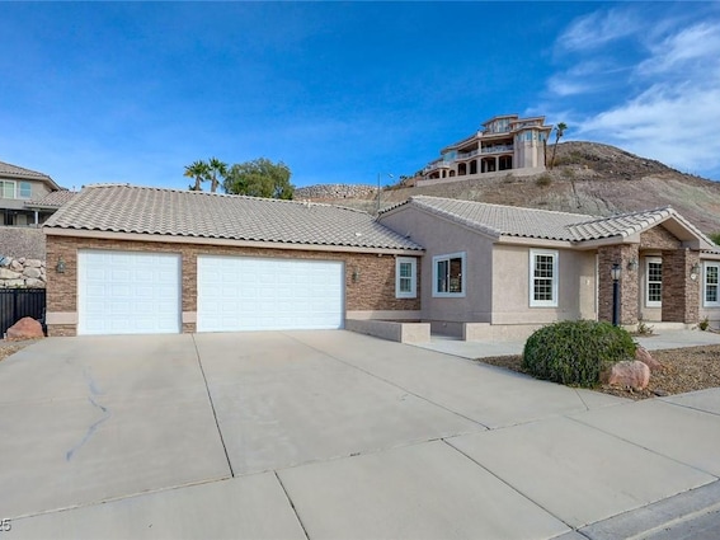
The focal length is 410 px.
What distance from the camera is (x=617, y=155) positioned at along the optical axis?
73.9 m

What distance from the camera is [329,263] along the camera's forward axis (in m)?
15.3

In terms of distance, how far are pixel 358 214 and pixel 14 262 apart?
21.7 m

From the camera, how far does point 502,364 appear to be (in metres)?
8.98

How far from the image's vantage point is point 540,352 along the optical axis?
782cm

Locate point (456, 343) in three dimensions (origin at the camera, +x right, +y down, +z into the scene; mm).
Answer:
(2766, 2122, 11984)

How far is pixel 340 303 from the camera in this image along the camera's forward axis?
1545 cm

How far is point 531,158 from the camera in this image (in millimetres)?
61169

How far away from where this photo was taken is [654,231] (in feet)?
51.2

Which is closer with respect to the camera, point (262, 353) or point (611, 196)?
point (262, 353)

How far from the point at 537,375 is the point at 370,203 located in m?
46.2

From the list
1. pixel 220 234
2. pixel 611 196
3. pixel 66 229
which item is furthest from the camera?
pixel 611 196

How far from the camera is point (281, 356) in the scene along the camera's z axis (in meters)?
9.35

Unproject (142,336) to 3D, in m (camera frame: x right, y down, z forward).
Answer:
(-6.47, 1.97, 12.04)

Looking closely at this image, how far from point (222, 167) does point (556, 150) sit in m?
60.2

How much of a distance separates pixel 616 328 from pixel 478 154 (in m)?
63.5

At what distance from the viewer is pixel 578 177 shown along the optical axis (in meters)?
54.6

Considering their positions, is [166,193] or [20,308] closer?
[20,308]

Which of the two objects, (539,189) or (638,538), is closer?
(638,538)

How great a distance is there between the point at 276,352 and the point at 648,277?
15564mm

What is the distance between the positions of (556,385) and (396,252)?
954 centimetres

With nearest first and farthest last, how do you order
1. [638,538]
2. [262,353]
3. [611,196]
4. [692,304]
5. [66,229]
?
[638,538]
[262,353]
[66,229]
[692,304]
[611,196]

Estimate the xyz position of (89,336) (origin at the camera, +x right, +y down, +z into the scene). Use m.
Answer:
(-7.86, 1.92, 11.69)
